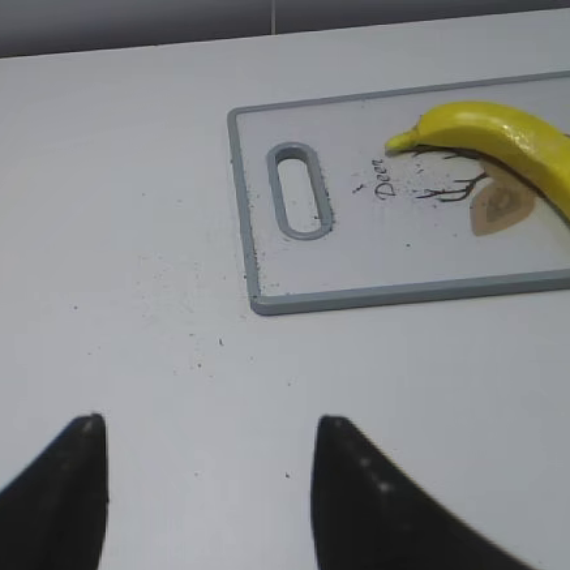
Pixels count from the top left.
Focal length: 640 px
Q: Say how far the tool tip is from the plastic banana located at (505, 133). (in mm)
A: About 431 millimetres from the plastic banana located at (505, 133).
